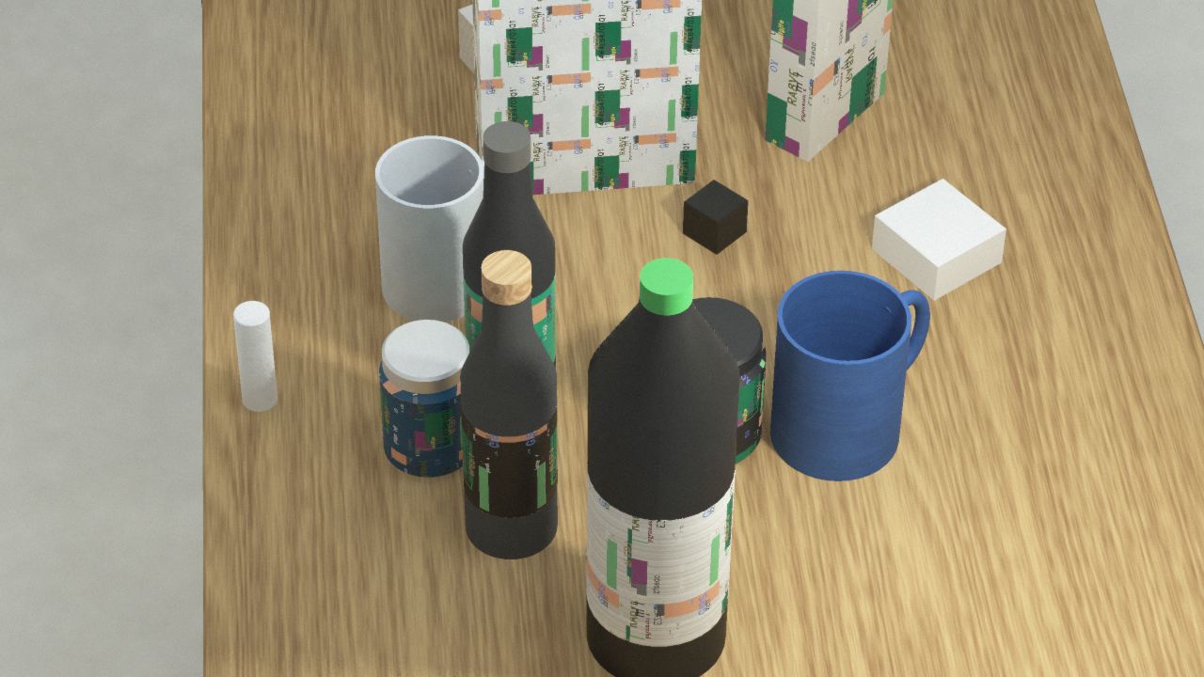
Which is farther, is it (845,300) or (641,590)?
(845,300)

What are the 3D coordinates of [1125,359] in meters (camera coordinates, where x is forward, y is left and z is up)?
(2.179, -0.358, -0.014)

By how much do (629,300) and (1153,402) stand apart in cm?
36.6

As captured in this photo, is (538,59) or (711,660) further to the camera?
(538,59)

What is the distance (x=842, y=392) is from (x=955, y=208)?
25.3 cm

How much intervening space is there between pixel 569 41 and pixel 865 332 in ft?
0.965

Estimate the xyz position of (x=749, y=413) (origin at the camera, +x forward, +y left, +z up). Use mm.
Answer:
(2074, -96, -49)

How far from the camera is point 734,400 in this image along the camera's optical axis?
1.830m

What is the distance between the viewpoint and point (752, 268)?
2.241 metres

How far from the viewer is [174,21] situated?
363.1 centimetres

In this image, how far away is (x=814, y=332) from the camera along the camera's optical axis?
2.113 meters

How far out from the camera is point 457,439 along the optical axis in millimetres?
2074

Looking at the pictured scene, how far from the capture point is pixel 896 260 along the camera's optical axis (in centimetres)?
223.5

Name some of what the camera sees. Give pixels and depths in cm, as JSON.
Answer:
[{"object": "cube", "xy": [715, 216], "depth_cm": 223.1}, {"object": "mug", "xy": [840, 397], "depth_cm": 204.1}]

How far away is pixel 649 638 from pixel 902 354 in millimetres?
259

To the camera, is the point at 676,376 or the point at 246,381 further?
the point at 246,381

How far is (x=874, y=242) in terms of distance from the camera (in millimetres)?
2248

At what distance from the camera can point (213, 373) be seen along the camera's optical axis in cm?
216.4
